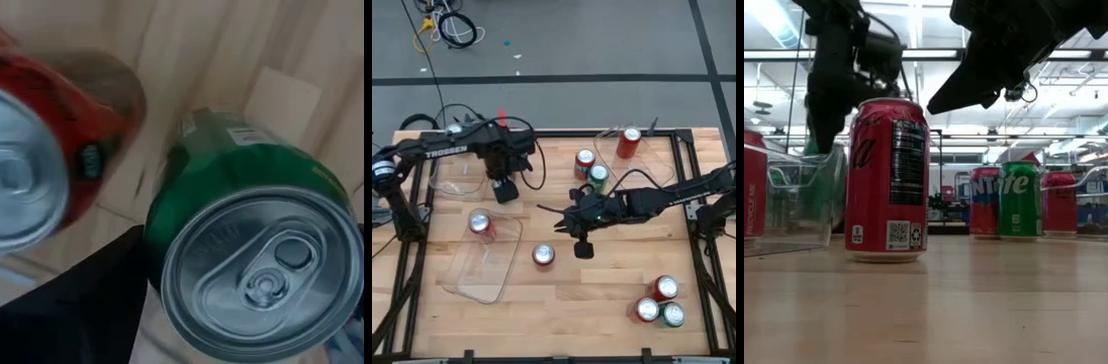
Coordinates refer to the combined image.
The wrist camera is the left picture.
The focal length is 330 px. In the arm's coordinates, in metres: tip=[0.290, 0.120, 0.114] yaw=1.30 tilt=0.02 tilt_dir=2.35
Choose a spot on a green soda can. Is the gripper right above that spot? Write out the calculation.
Green soda can: at (253, 253)
Where the gripper would land: (239, 242)
Error right in the image ≈ 0.001 m
Error up in the image ≈ 0.010 m, after correcting for the viewing angle (in raw pixels, the point is below the landing spot)
Image right, in the arm's axes = (cos(yaw), sin(yaw)) = (cos(1.30), sin(1.30)) = (0.267, 0.964)
Image up, in the arm's axes = (-sin(yaw), cos(yaw)) = (-0.964, 0.267)
Move = error right × image right + error up × image up = 0.001 × (0.267, 0.964) + 0.010 × (-0.964, 0.267) = (-0.009, 0.004) m
Goal = tip + move = (0.290, 0.120) + (-0.009, 0.004) = (0.281, 0.124) m
Distance to move = √((-0.009)² + 0.004²) = 0.010 m
Lined up (within 0.02 m)? 0.010 < 0.02, so yes
